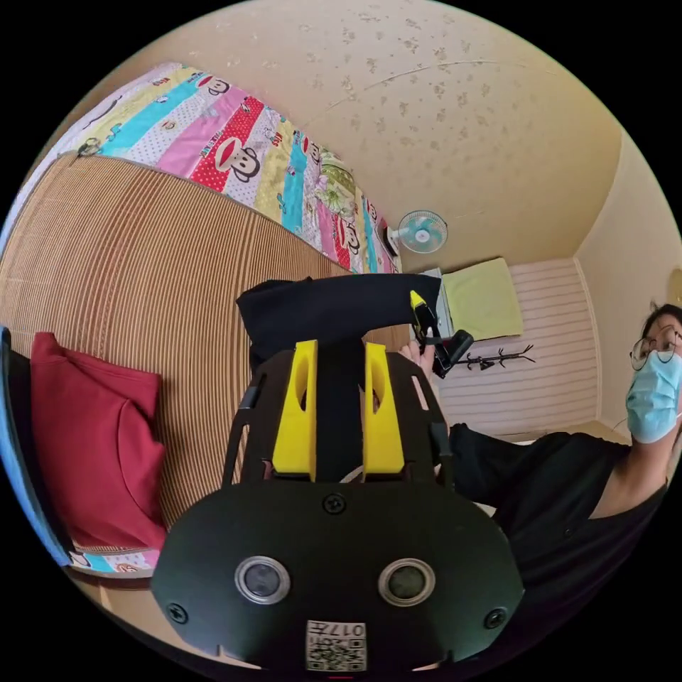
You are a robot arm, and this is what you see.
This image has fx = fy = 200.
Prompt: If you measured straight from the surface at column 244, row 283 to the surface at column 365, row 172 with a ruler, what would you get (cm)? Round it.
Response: They're about 123cm apart.

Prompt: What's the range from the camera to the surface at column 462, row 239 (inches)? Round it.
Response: Roughly 67in from the viewpoint.

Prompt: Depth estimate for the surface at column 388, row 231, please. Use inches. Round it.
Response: The depth is 57in.

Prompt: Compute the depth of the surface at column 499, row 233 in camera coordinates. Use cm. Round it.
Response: Somewhere near 149cm.

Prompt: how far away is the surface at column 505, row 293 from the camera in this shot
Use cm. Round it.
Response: Around 191cm.

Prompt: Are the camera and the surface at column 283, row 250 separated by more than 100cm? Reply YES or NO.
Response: NO

